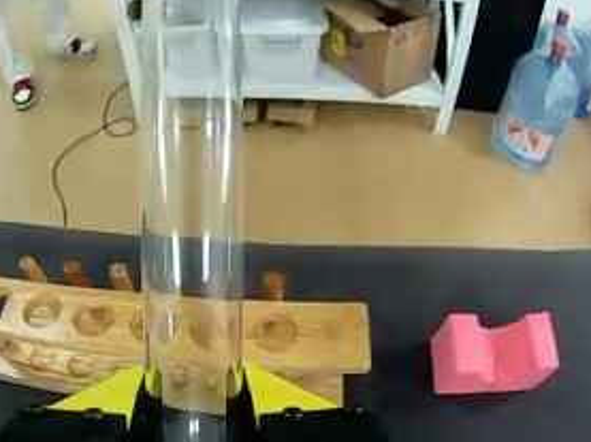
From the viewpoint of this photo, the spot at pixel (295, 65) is 146.5 cm away.
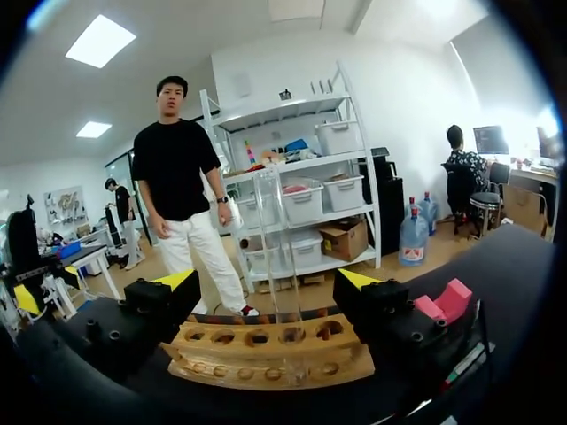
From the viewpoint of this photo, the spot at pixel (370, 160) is 123.1 cm away.
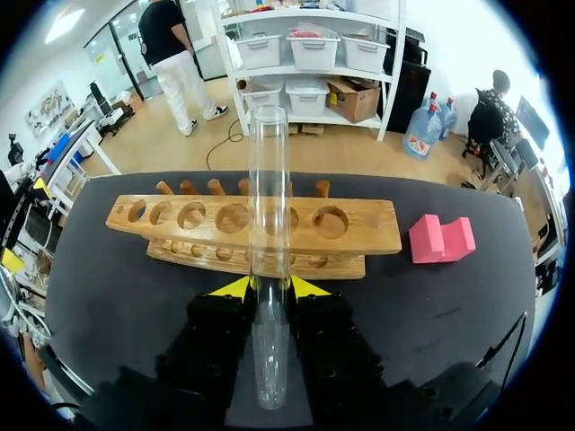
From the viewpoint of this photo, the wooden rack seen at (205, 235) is 11.2 cm away.
